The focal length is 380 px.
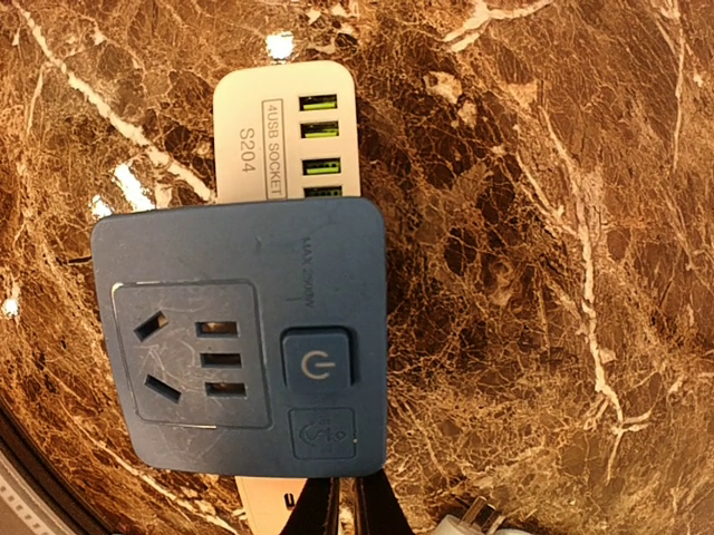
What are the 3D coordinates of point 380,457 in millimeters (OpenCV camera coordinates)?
(7, 39, 73)

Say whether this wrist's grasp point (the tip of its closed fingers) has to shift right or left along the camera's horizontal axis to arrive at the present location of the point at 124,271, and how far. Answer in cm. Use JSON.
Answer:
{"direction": "left", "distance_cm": 4.3}

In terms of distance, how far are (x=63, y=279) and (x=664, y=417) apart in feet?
1.20

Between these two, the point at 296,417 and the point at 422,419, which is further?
the point at 422,419

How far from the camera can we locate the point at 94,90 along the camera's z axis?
144 mm

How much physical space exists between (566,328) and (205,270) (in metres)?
0.17

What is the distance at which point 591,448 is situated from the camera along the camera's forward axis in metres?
0.18

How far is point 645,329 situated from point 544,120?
0.410ft

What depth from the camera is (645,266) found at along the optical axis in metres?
0.16

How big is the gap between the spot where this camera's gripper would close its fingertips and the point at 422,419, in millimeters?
90

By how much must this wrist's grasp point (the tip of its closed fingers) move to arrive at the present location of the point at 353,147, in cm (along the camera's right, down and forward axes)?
(0.2, -9.1, 2.6)

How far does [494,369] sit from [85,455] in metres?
0.25

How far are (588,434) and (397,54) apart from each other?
0.726 feet

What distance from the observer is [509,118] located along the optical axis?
0.474ft

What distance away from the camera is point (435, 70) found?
14.1 cm

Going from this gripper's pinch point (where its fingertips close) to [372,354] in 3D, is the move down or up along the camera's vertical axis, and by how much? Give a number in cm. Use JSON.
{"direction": "up", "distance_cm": 3.6}

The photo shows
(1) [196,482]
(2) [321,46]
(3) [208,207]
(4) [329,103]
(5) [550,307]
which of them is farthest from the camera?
(1) [196,482]

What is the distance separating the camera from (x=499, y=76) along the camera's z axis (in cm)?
14.1

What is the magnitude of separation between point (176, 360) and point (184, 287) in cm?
1.5

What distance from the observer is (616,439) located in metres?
0.18

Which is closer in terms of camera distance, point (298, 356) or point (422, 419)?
point (298, 356)

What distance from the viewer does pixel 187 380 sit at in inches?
2.71

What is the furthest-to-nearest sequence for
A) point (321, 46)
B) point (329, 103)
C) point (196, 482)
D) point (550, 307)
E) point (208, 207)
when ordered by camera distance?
point (196, 482)
point (550, 307)
point (321, 46)
point (329, 103)
point (208, 207)

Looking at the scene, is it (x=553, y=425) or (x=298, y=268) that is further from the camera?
(x=553, y=425)

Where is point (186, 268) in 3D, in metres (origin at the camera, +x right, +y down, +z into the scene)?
(-0.029, 0.000, 0.065)

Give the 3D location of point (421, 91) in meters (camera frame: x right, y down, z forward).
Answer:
(0.031, -0.072, 0.144)

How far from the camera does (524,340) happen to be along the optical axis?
16.4 centimetres
